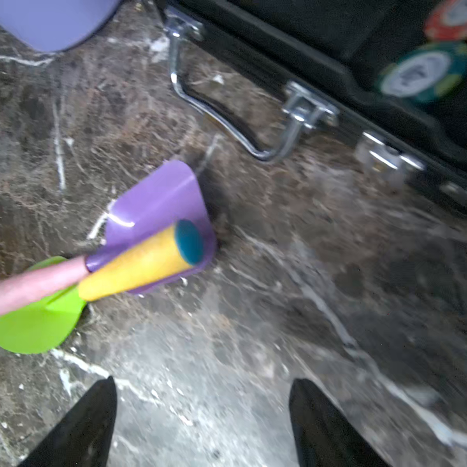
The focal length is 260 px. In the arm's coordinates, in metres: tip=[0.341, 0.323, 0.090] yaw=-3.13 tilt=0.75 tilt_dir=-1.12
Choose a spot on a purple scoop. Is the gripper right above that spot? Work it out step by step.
Purple scoop: pixel (165, 198)
Spot straight below the gripper: (245, 350)
Gap right in the picture ≈ -0.048 m
Gap up in the picture ≈ 0.092 m
Picture right, in the arm's axes = (cos(yaw), sin(yaw)) = (cos(-3.13), sin(-3.13)) = (-1.000, -0.012)
Picture up, in the arm's axes = (-sin(yaw), cos(yaw)) = (0.012, -1.000)
Move = gap right × picture right + gap up × picture up = -0.048 × (-1.000, -0.012) + 0.092 × (0.012, -1.000) = (0.049, -0.091) m
Goal = tip + move = (0.341, 0.323) + (0.049, -0.091) = (0.390, 0.232) m
Distance to move = √(0.049² + (-0.091)²) = 0.103 m
Lined up (within 0.02 m)? 0.103 ≥ 0.02, so no
